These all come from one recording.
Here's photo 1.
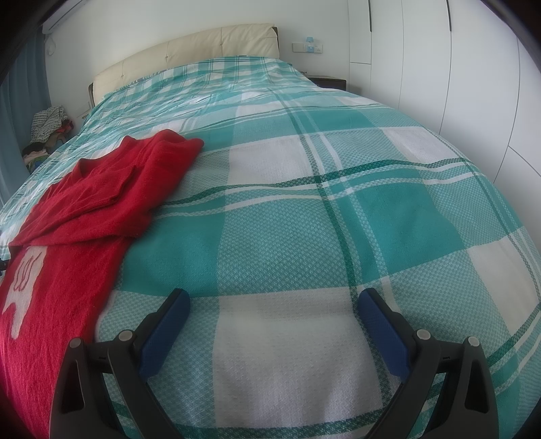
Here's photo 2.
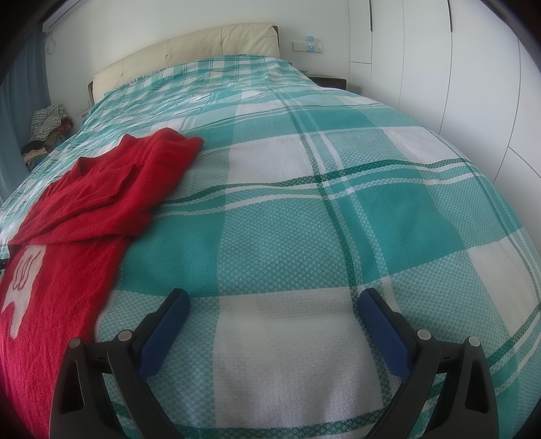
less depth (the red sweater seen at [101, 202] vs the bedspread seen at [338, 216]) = bedspread
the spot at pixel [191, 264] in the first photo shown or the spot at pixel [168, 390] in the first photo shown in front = spot at pixel [168, 390] in the first photo shown
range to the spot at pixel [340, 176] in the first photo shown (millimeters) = 156
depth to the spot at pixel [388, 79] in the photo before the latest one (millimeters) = 919
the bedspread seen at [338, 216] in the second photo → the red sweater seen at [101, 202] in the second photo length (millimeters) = 219
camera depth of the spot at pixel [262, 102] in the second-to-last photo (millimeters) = 329
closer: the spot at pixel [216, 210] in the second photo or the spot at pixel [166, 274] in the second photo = spot at pixel [166, 274] in the second photo
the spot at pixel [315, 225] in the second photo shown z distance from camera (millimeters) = 124
